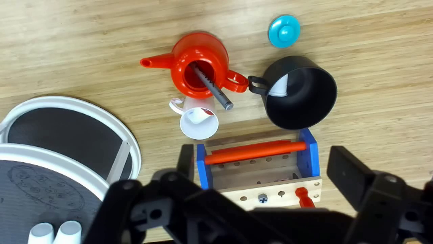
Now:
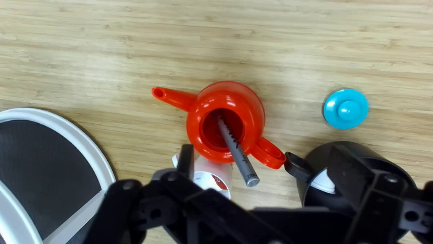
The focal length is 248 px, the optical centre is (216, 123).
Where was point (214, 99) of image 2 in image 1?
[188, 54]
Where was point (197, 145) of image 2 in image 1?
[183, 90]
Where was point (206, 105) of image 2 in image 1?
[183, 60]
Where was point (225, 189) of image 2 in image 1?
[212, 115]
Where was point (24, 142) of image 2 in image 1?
[45, 124]
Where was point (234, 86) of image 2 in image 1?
[198, 38]
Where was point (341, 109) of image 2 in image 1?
[281, 33]
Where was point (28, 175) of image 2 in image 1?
[60, 147]
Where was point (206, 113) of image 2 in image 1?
[184, 67]
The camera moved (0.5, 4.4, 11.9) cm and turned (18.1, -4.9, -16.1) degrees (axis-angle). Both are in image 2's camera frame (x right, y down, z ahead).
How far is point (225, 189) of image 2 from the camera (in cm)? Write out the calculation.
Same point in image 1: (212, 115)
Lens distortion: small
Without the rotation = (212, 115) rotated by (-18.1, 4.9, 16.1) degrees = (225, 197)
Parallax in y = 197 - 189 = 8 px, too small to triangulate
Estimated depth: about 35.0 cm
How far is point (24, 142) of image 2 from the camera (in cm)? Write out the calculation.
Same point in image 1: (45, 124)
Lens distortion: small
Without the rotation = (45, 124) rotated by (-18.1, 4.9, 16.1) degrees = (67, 157)
Parallax in x = 67 - 24 = 43 px
Pixels from centre = 67 - 216 = -149 px
Depth = (focal length * move right - pixels from centre * move ahead) / parallax = (248 * 0.5 - (-149) * 11.9) / 43 = (124 - (-1773.1)) / 43 = 1897.1 / 43 = 44.1 cm
